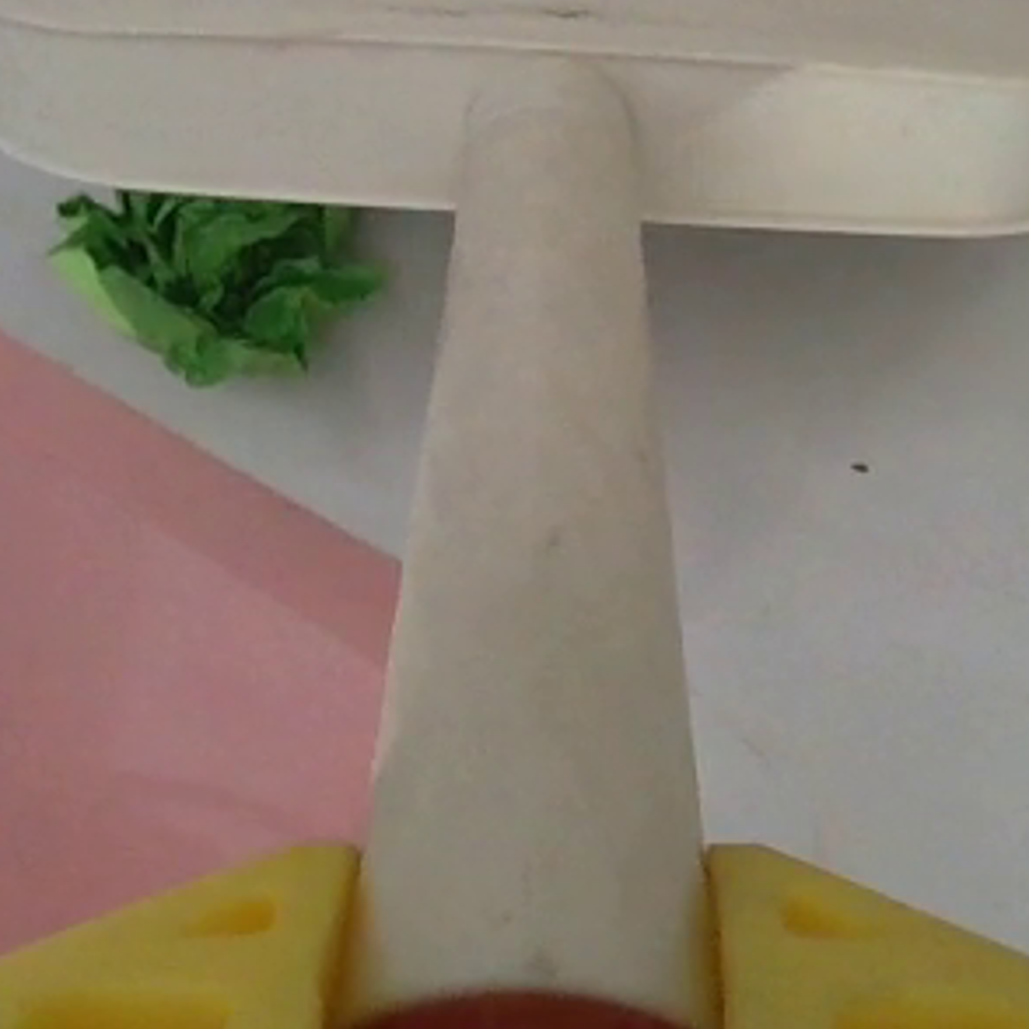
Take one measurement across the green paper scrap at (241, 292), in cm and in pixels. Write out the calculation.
Real size ≈ 5.1 cm
Opposite edges: (69, 281), (363, 301)
Size in the image = √((363 - 69)² + (301 - 281)²) = 295 px
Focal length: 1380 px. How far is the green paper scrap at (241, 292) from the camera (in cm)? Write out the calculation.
Distance from the camera = focal length · real size / size in the image = 1380 · 5.1 / 295 = 23.9 cm
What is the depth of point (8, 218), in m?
0.280
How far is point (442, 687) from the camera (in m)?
0.095
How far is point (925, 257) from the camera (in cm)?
23.2
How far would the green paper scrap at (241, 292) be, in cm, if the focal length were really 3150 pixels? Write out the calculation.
Distance from the camera = focal length · real size / size in the image = 3150 · 5.1 / 295 = 54.5 cm
